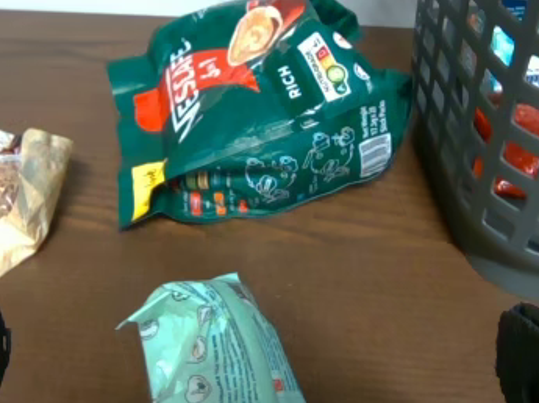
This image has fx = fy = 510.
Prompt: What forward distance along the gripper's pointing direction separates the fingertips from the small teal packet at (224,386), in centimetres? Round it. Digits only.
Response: 7

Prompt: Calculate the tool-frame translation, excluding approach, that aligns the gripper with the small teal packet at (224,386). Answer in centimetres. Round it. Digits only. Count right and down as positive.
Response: [-1, 10]

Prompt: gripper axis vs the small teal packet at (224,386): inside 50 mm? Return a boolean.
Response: false

